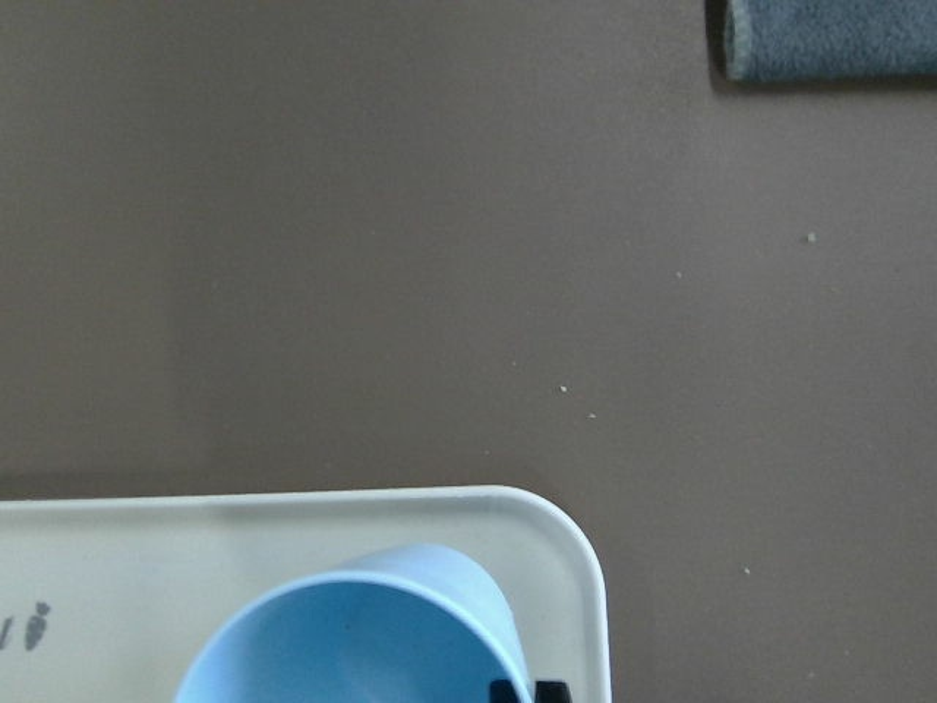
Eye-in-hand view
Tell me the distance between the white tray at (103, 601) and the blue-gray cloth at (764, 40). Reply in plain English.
Straight-line distance, the white tray at (103, 601) to the blue-gray cloth at (764, 40): 29 centimeters.

